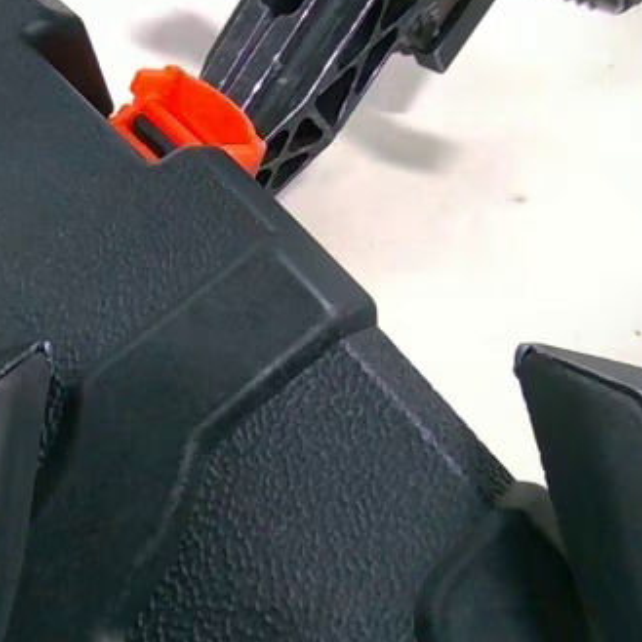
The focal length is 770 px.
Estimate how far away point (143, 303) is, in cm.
10.6
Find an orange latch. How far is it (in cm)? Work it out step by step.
Location: (174, 114)
Edges: (134, 97), (260, 165)
Span in pixels = √((260 - 134)² + (165 - 97)²) = 143 px
True span ≈ 2.6 cm
Distance = focal length × true span / span in pixels = 770 × 2.6 / 143 = 14.0 cm
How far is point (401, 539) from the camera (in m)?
0.09
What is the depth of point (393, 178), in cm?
17.7
